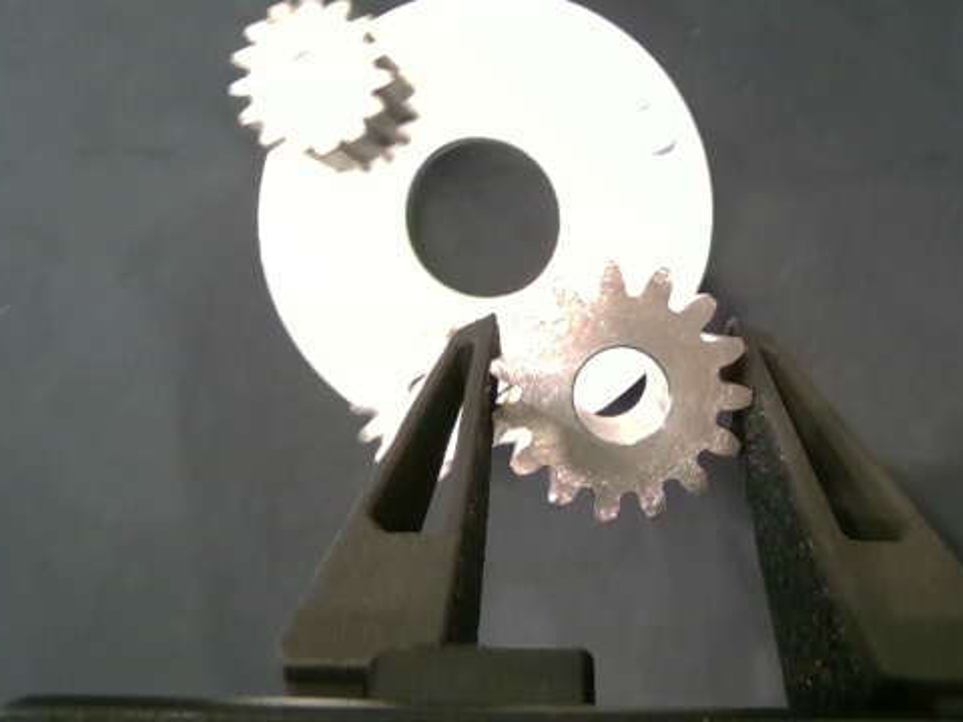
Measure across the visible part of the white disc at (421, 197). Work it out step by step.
Actual span ≈ 14.0 cm
Endpoints: (261, 255), (682, 103)
Span in pixels = √((682 - 261)² + (255 - 103)²) = 448 px
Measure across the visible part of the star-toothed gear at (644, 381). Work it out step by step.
Actual span ≈ 3.9 cm
Endpoints: (513, 453), (726, 337)
Span in pixels = √((726 - 513)² + (453 - 337)²) = 243 px
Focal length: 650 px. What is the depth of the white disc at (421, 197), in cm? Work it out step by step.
Distance from the camera = focal length × actual span / span in pixels = 650 × 14.0 / 448 = 20.3 cm
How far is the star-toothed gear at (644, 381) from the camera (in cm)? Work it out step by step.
Distance from the camera = focal length × actual span / span in pixels = 650 × 3.9 / 243 = 10.4 cm
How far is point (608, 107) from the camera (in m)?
0.199
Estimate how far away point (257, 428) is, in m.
0.215
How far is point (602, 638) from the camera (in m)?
0.216
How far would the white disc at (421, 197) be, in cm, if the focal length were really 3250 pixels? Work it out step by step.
Distance from the camera = focal length × actual span / span in pixels = 3250 × 14.0 / 448 = 101.6 cm
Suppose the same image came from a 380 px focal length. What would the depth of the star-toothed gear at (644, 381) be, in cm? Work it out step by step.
Distance from the camera = focal length × actual span / span in pixels = 380 × 3.9 / 243 = 6.1 cm
